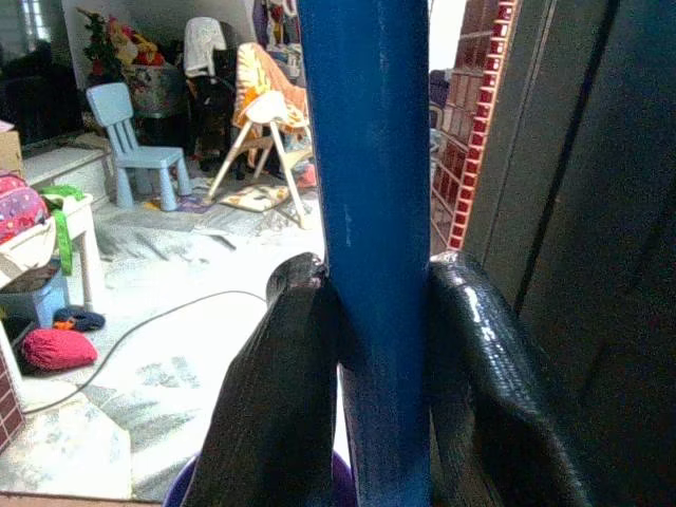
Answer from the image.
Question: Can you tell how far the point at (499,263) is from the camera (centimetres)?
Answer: 68.9

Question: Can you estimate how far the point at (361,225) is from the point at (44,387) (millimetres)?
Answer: 1405

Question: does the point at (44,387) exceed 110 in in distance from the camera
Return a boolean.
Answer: False

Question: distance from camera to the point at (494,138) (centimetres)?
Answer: 60.7

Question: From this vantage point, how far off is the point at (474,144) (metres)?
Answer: 0.615

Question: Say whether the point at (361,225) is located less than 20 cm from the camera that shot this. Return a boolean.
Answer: True

